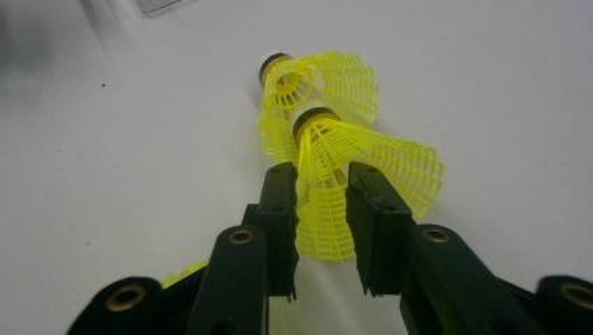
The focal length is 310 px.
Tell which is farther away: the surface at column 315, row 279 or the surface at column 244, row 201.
The surface at column 244, row 201.

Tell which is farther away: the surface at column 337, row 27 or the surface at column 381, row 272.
The surface at column 337, row 27.

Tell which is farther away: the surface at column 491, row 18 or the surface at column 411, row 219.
The surface at column 491, row 18.

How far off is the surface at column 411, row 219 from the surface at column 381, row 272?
Approximately 0.015 m.

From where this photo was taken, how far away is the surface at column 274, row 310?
Approximately 0.132 m.

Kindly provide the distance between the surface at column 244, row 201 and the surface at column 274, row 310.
Approximately 0.056 m.

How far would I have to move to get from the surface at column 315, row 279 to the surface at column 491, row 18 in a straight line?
Approximately 0.235 m.

